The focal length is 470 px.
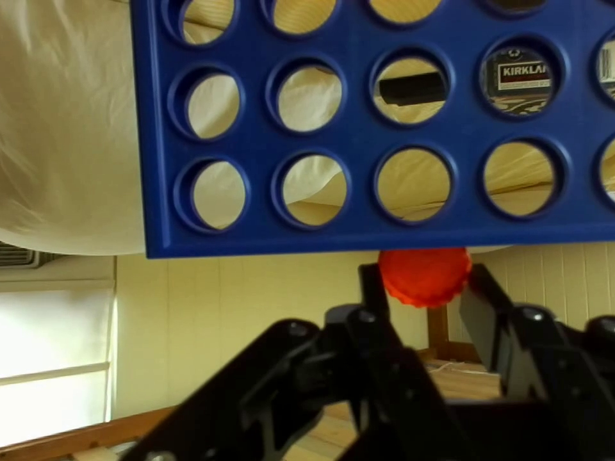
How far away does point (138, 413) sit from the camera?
131.9 cm

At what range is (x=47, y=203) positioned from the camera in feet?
1.571

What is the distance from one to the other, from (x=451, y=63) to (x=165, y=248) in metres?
0.115

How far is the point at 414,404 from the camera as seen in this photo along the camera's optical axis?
85 mm

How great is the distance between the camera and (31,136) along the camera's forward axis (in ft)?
1.416

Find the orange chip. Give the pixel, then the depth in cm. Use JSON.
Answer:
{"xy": [425, 279], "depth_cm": 15.4}

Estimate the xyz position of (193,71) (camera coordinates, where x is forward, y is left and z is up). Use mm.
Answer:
(168, 40, 56)

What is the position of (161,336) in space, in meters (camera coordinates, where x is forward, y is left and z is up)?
(1.385, 0.419, -0.306)

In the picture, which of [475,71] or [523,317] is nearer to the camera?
[523,317]

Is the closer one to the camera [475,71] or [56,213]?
[475,71]

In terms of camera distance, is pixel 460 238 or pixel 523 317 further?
pixel 460 238

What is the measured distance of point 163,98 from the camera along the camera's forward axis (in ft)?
0.556

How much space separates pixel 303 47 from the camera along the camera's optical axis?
15.8cm

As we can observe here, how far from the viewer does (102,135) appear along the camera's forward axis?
434 mm

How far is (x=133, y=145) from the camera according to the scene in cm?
44.5

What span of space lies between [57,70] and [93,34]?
1.66 inches

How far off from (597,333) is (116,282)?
134.6 cm

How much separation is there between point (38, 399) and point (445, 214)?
131.8 centimetres
